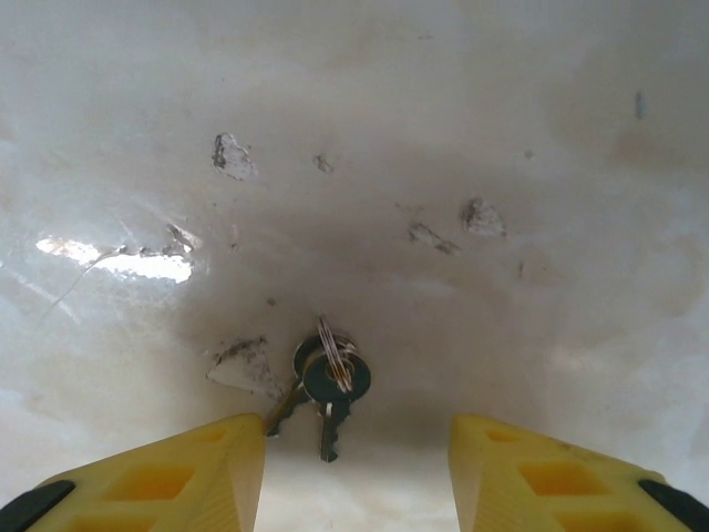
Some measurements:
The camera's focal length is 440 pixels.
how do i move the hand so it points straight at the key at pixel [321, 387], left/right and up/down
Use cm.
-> 0.7 cm left; 1.3 cm up.
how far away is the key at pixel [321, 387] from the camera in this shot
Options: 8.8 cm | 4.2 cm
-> 8.8 cm
